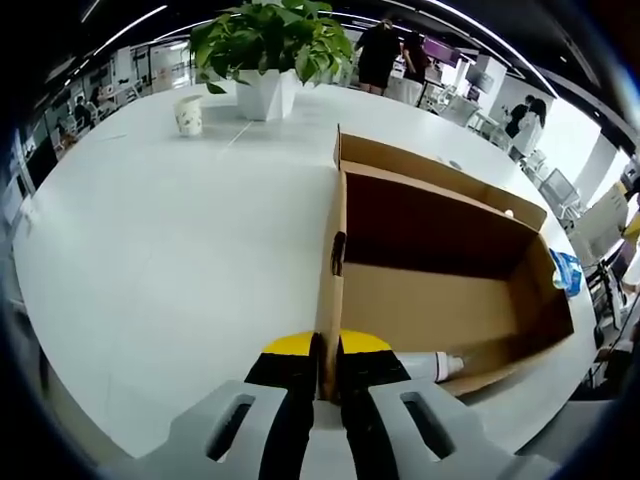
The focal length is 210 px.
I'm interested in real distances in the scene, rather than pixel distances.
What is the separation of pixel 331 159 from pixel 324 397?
0.34 metres

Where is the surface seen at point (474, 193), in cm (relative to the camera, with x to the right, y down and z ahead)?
(27.1, -8.0, 31.3)

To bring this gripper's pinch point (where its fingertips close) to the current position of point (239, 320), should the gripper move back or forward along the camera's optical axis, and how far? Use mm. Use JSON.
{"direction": "forward", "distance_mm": 39}

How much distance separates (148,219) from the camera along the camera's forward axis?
20.9 centimetres

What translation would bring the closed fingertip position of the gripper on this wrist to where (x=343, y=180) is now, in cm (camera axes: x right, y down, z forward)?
(1.4, -9.2, 2.5)

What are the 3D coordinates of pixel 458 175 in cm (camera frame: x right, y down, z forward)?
(22.7, -10.7, 30.2)

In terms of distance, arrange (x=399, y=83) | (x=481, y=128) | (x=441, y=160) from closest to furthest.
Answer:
1. (x=441, y=160)
2. (x=399, y=83)
3. (x=481, y=128)

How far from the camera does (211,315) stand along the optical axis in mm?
160

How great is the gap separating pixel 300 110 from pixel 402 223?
464mm

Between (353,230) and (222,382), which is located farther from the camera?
(353,230)

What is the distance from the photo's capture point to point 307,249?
0.22 metres

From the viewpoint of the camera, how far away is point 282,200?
261 millimetres

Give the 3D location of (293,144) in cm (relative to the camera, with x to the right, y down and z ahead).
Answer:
(-6.2, -17.0, 35.8)

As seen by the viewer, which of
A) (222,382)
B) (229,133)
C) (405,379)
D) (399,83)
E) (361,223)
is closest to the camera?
(405,379)

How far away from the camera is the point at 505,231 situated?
18.5 centimetres

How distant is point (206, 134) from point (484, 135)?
14.253ft

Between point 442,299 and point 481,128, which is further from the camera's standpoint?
point 481,128

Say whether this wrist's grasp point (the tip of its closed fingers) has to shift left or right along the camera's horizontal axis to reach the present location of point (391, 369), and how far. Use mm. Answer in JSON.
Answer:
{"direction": "right", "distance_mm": 28}

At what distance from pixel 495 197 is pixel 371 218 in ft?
0.94

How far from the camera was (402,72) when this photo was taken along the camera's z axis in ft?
6.58

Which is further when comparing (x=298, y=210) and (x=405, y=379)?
(x=298, y=210)

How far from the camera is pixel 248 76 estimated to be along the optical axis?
306 millimetres

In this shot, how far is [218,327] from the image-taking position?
0.15 metres

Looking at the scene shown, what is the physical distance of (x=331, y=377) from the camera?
77mm

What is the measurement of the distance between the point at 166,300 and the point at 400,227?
244 millimetres

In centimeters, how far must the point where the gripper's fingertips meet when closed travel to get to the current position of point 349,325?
5.2

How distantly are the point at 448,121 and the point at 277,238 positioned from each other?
3.439ft
